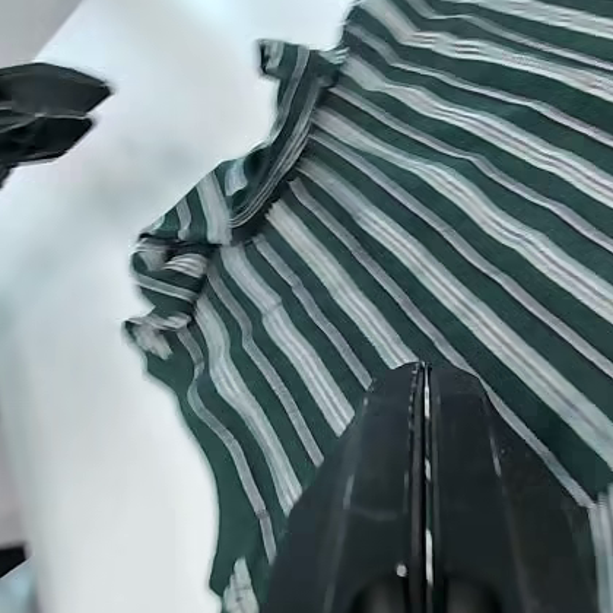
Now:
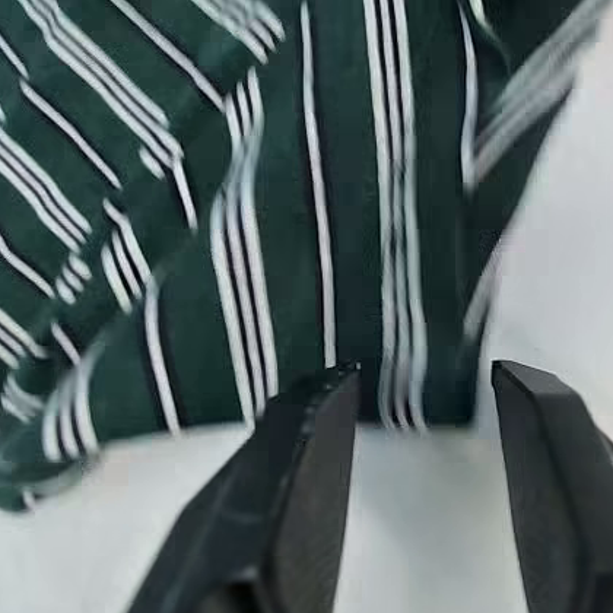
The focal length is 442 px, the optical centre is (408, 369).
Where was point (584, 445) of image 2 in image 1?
on the gripper
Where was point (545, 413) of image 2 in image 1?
on the gripper
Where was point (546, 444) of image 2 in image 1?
on the gripper
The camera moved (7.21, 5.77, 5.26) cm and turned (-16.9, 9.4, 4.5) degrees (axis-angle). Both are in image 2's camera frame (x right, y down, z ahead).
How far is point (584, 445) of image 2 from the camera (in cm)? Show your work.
In image 1: it moves with the camera, so can't triangulate
Depth ≈ 6.4 cm
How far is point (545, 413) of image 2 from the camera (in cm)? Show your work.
In image 1: it moves with the camera, so can't triangulate
Depth ≈ 6.8 cm
